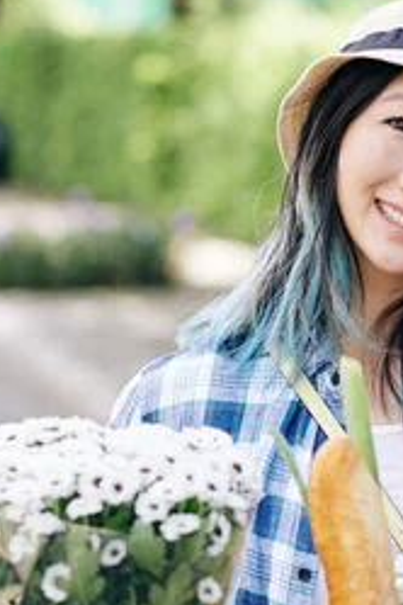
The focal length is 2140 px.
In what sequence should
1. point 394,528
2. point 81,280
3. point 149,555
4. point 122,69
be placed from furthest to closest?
point 122,69, point 81,280, point 394,528, point 149,555

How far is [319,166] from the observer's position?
2.44 metres

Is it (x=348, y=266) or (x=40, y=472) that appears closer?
(x=40, y=472)

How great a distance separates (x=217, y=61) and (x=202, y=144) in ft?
2.54

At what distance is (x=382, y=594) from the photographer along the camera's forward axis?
1.65m

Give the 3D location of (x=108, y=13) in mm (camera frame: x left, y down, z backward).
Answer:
(2041, -6325, -47348)

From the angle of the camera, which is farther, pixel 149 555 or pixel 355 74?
pixel 355 74

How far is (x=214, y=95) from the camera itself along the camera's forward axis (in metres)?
18.5

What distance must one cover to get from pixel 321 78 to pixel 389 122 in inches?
5.2

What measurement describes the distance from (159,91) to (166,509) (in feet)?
62.1

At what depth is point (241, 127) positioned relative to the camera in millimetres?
17665

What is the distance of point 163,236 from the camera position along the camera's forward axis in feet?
52.8

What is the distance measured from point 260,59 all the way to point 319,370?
49.4 ft

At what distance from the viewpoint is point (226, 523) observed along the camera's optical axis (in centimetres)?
161

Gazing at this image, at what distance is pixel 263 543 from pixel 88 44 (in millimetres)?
21202

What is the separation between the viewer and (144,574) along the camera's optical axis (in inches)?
62.1

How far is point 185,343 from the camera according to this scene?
8.01 ft

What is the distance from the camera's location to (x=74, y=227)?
1662 centimetres

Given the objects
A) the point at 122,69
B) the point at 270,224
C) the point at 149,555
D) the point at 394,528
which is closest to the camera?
the point at 149,555

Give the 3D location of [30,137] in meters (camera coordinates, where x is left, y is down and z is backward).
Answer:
(2.09, -2.02, -26.46)

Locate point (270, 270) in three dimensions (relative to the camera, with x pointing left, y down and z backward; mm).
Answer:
(-79, -36, -2438)

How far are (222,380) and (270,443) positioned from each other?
10 cm
